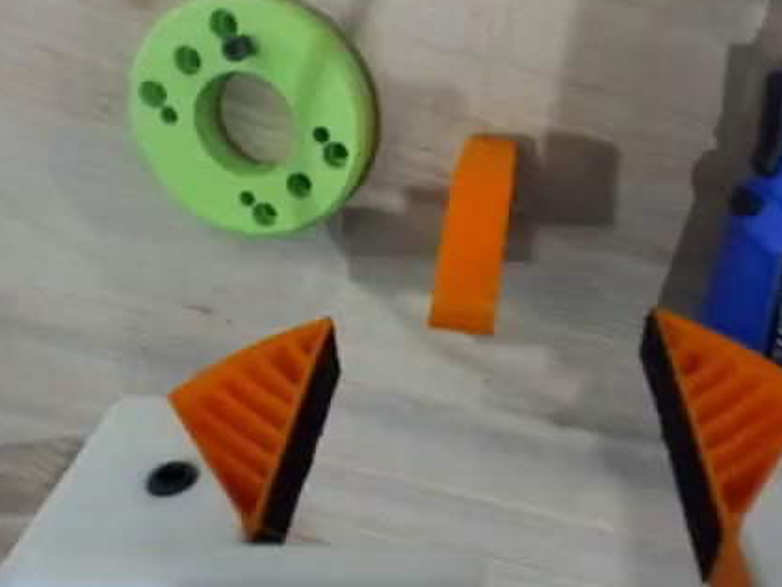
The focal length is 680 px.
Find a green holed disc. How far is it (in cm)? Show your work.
Location: (255, 34)
Edges: (130, 113), (374, 113)
Span in the image = 374 - 130 = 244 px
Real span ≈ 9.0 cm
Depth = focal length · real span / span in the image = 680 · 9.0 / 244 = 25.1 cm
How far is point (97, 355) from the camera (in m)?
0.323
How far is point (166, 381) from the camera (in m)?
0.327
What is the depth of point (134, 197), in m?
0.287
